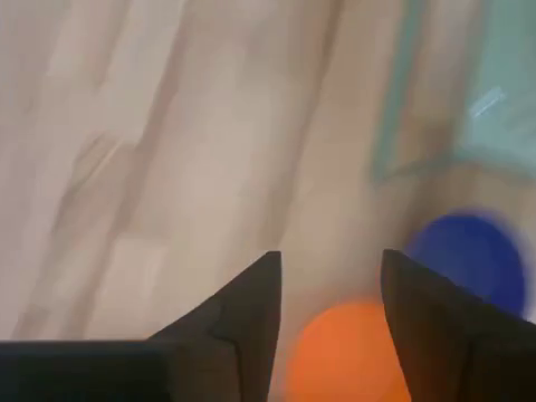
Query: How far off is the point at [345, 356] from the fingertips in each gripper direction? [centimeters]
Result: Right by 2.8 cm, then down by 18.6 cm, then forward by 16.0 cm.
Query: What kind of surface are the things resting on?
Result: A light wooden surface.
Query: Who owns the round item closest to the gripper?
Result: The photo can't tell me that.
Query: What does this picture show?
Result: A blurry view past two dark gripper fingers shows an orange round object, a dark blue round object and something pale teal on a wooden surface.
